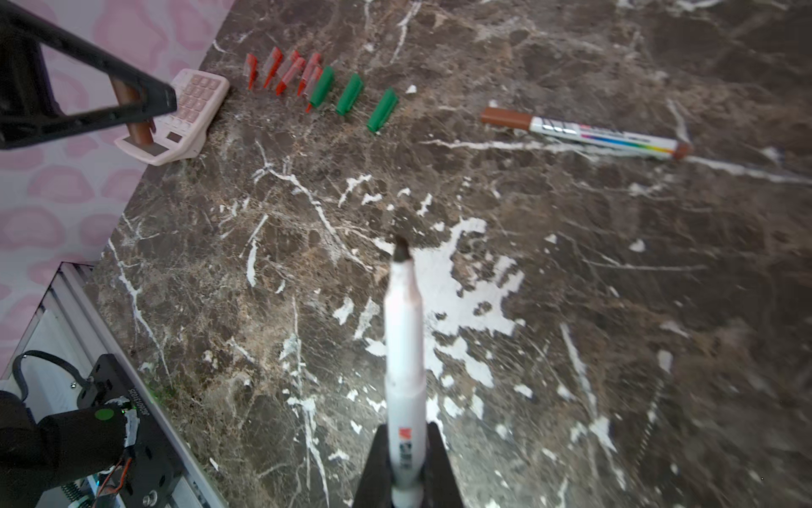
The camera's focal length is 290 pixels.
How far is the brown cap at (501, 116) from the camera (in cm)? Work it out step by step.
Actual size: about 4.0 cm
Opposite edges: (481, 113), (530, 122)
Size in the image = sqrt((530 - 481)^2 + (122 - 113)^2) = 50 px
Distance from the camera = focal length * actual size / size in the image = 290 * 4.0 / 50 = 23.2 cm
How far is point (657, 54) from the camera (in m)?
0.211
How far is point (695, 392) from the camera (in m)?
0.168
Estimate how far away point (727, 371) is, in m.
0.165
